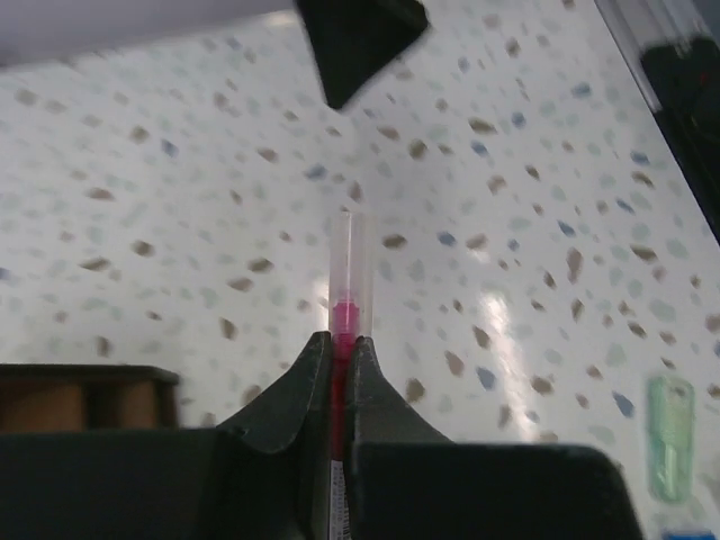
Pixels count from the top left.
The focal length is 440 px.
Which sits closer to the camera, the dark brown wooden organizer seen at (79, 394) or the surface at (369, 389), in this frame?
1. the surface at (369, 389)
2. the dark brown wooden organizer seen at (79, 394)
Answer: 1
Which is nearest the camera out of the surface at (55, 190) and the surface at (431, 297)?
1. the surface at (55, 190)
2. the surface at (431, 297)
Answer: 2
Find which of the mint green marker seen at (669, 440) and the surface at (146, 280) lies farther from the camera.
1. the surface at (146, 280)
2. the mint green marker seen at (669, 440)
Answer: 1
